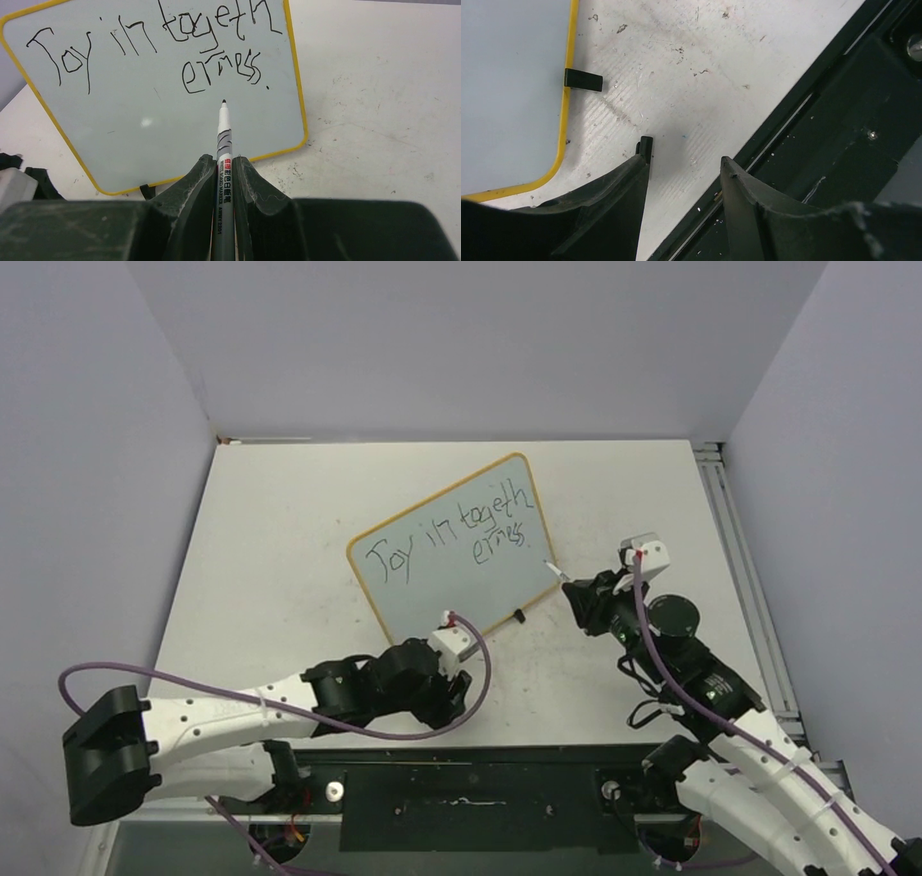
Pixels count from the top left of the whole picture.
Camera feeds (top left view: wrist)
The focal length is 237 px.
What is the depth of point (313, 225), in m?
0.03
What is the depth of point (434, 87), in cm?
38.7
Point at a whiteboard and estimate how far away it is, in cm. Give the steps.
Location: (163, 136)
Opposite edges: (42, 104), (297, 63)
Span in pixels = sqrt((297 - 42)**2 + (104 - 63)**2) = 258 px
True span ~ 35.0 cm
Distance from the camera = focal length * true span / span in pixels = 237 * 35.0 / 258 = 32.2 cm
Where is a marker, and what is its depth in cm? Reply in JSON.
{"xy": [223, 127], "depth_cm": 16.1}
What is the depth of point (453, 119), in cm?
35.5
